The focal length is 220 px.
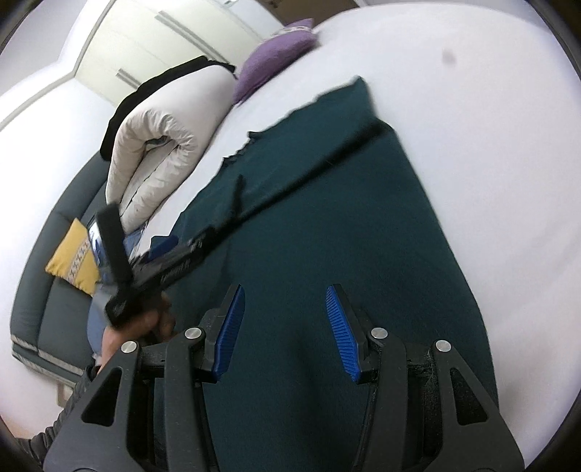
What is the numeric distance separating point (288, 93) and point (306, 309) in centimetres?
51.8

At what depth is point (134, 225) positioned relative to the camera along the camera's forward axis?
107.5cm

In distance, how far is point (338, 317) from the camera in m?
0.095

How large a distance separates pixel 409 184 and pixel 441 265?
72mm

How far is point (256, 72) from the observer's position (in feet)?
2.408

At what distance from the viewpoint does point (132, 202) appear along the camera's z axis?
3.218 feet

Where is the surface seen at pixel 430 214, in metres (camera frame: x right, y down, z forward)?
(0.100, -0.015, 0.133)

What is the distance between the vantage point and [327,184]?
0.723 ft

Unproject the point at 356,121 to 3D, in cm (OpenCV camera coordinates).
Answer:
(7.8, -12.7, 22.0)

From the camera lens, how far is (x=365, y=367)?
0.062 metres

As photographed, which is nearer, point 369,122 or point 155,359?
point 155,359

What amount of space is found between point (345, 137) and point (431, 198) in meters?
0.124

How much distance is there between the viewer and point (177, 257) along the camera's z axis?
210 millimetres

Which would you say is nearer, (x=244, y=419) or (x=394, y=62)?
(x=244, y=419)

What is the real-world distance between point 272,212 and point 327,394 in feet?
0.654

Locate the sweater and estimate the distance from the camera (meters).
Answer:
[326,236], 0.190 meters

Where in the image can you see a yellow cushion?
(72, 258)

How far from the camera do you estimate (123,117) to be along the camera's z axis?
2.449ft

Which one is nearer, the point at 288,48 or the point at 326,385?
the point at 326,385
